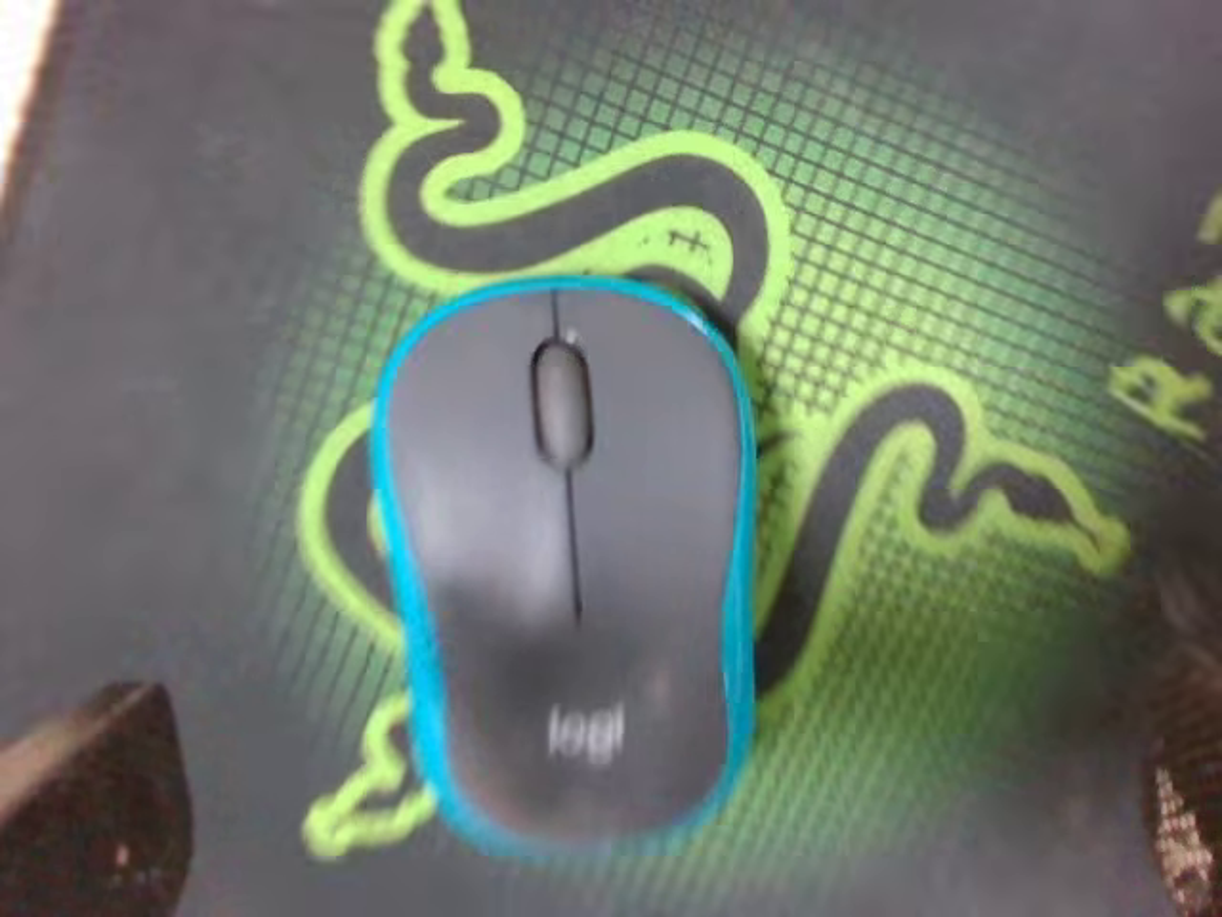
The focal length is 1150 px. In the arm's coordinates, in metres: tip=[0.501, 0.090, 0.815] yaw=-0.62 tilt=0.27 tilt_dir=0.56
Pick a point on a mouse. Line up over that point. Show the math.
Mouse: at (568, 562)
Going straight down, the gripper lands at: (613, 634)
Error right in the image: about -0.006 m
Error up in the image: about 0.010 m
Image right, in the arm's axes = (cos(yaw), sin(yaw)) = (cos(-0.62), sin(-0.62)) = (0.814, -0.581)
Image up, in the arm's axes = (-sin(yaw), cos(yaw)) = (0.581, 0.814)
Move = error right * image right + error up * image up = -0.006 * (0.814, -0.581) + 0.010 * (0.581, 0.814) = (0.001, 0.012) m
New position = tip + move = (0.501, 0.090) + (0.001, 0.012) = (0.502, 0.102) m
Distance to move = sqrt(0.001^2 + 0.012^2) = 0.012 m
Lined up already (within 0.02 m)? 0.012 < 0.02, so yes
